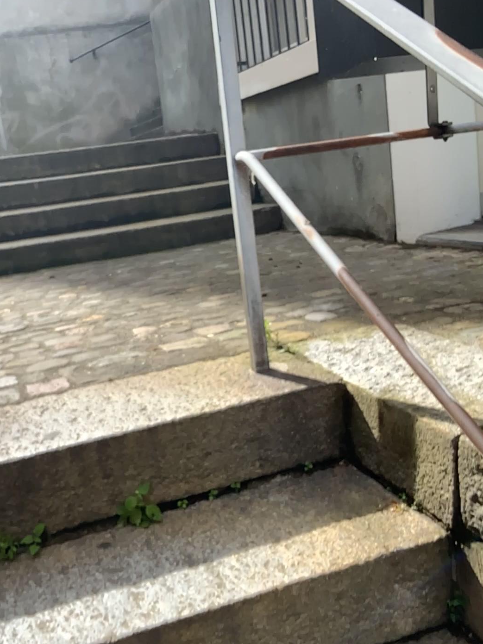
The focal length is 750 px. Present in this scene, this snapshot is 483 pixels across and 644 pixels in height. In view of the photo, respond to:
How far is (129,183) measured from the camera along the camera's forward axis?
4.61 metres

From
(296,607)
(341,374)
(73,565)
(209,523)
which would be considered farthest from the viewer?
(341,374)

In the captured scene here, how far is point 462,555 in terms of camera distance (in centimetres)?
122

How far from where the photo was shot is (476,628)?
1186 millimetres

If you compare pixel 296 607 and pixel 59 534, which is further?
pixel 59 534

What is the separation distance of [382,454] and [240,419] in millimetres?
271

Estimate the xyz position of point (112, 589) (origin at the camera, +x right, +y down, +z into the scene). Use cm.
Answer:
(-20, 42, 115)

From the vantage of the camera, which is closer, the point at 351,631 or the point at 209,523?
the point at 351,631

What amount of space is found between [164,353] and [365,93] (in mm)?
2165

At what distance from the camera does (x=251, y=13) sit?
4503 millimetres

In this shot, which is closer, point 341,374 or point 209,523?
point 209,523

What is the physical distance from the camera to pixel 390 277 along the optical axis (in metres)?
2.37

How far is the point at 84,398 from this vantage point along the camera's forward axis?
1503 millimetres

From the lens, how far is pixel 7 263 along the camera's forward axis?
381 cm

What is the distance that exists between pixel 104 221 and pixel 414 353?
3.00 meters

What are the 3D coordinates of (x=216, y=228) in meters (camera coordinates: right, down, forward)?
(-0.14, -0.52, 4.17)

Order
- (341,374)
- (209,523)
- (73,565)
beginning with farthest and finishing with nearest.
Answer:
(341,374) > (209,523) > (73,565)

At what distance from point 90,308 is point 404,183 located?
1452 mm

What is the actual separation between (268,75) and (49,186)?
1486 mm

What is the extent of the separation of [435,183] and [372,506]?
206 cm

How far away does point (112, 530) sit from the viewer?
1.33 metres

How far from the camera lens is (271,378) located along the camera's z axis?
4.92 ft

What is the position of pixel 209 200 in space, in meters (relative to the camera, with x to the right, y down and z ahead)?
(-0.19, -0.72, 4.45)
